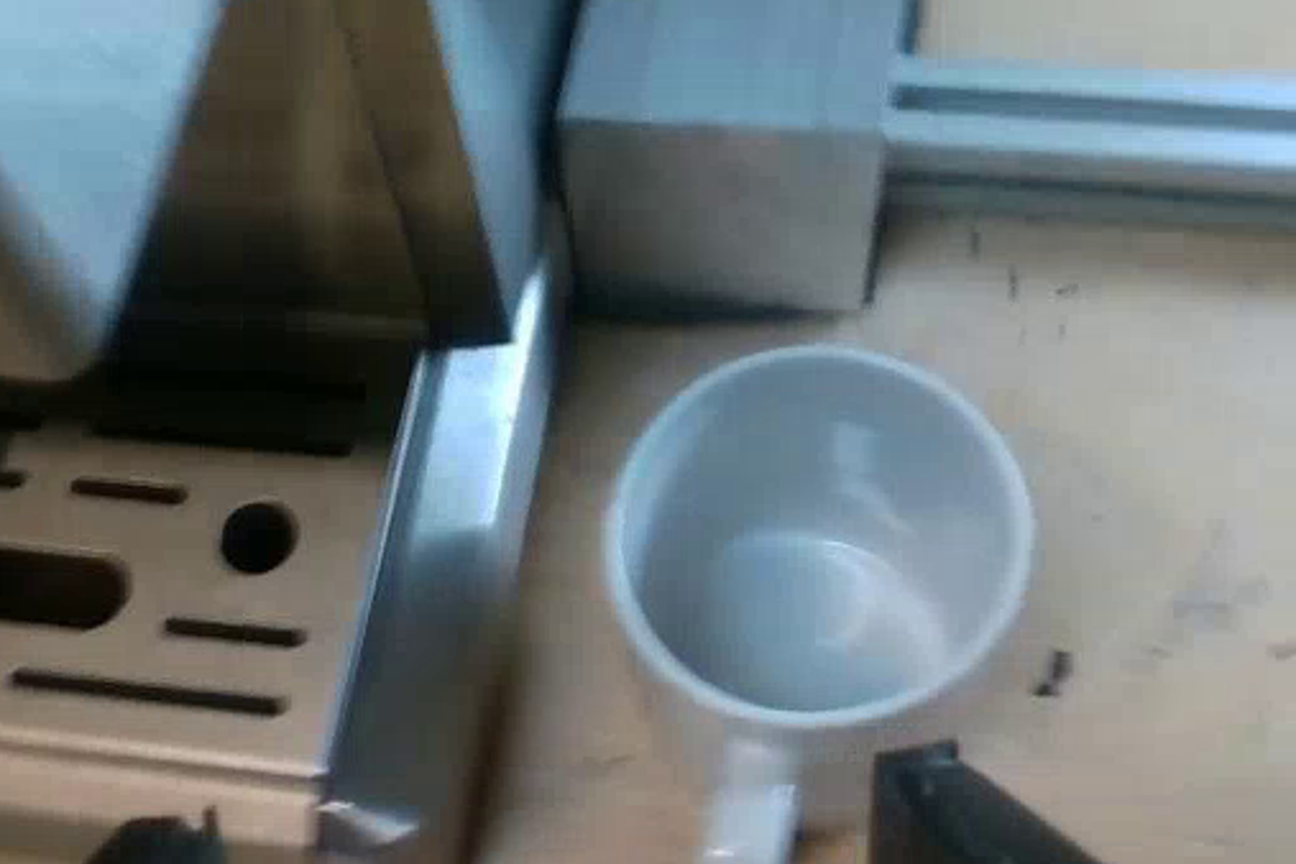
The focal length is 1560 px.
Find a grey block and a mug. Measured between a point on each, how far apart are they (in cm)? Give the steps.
Grey block: at (732, 98), depth: about 37.2 cm
Mug: at (816, 558), depth: about 39.5 cm
Gap across the image: about 11.2 cm
Depth gap = 39.5 - 37.2 = 2.3 cm
Distance = sqrt(gap across the image^2 + depth gap^2) = sqrt(11.2^2 + 2.3^2) = 11.4 cm
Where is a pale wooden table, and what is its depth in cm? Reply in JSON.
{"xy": [1179, 545], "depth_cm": 39.5}
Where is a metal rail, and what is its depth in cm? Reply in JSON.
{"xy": [1103, 131], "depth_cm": 41.1}
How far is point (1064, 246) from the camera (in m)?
0.433
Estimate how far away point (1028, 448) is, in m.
0.411
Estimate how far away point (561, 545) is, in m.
0.419
